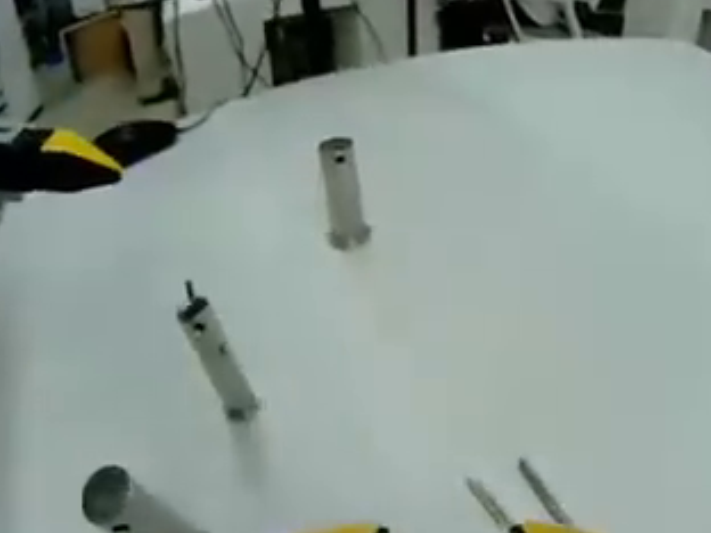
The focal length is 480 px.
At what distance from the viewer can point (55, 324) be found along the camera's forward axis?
0.28m

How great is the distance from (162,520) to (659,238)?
313 mm

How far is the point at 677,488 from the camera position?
0.483 ft

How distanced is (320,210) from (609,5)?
11.852 ft

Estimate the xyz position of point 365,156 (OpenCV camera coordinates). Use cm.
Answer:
(0.7, -9.1, 39.1)

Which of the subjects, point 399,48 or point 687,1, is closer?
point 399,48

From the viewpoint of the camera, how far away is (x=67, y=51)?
4.13 m

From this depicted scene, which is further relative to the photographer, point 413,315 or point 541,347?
point 413,315

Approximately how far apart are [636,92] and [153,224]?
21.23 inches

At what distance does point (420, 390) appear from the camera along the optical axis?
0.21 metres

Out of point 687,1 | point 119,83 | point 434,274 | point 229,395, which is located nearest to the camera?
point 229,395

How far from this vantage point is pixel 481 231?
0.965ft

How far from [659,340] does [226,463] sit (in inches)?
8.51

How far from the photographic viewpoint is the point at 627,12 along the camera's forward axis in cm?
269.8

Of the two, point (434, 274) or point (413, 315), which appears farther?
point (434, 274)

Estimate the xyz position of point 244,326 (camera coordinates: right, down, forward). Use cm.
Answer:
(-6.0, 3.1, 25.5)

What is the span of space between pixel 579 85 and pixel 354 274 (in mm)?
412

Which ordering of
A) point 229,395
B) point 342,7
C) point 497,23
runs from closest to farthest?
point 229,395 → point 342,7 → point 497,23

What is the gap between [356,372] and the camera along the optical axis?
0.727 ft

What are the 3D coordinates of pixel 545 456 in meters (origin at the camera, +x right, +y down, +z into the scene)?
(0.075, 0.076, 0.173)

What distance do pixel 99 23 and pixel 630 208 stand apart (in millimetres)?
5176

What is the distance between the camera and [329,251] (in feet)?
0.97

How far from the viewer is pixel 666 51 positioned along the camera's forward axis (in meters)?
0.67
